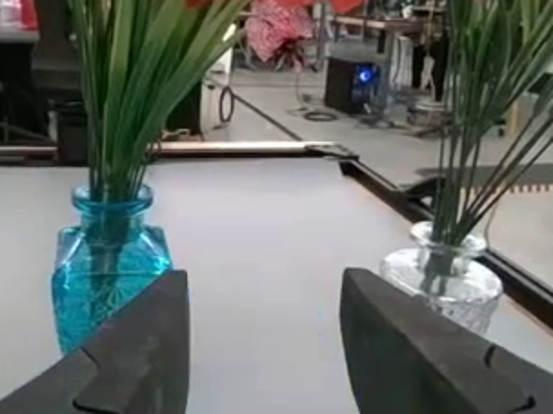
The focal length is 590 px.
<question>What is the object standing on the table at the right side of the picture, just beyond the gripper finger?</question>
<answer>A clear glass vase</answer>
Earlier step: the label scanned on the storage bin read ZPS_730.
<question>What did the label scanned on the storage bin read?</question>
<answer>The label on the storage bin read ZPS_730.</answer>
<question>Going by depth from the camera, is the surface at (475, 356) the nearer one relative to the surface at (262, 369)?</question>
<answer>Yes.</answer>
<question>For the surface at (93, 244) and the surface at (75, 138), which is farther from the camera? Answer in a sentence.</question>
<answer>The farther one is the surface at (75, 138).</answer>
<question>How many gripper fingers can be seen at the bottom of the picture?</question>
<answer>There are two gripper fingers.</answer>
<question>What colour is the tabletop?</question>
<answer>The tabletop is white.</answer>
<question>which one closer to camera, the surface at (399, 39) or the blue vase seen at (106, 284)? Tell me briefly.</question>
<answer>Should be the blue vase seen at (106, 284).</answer>
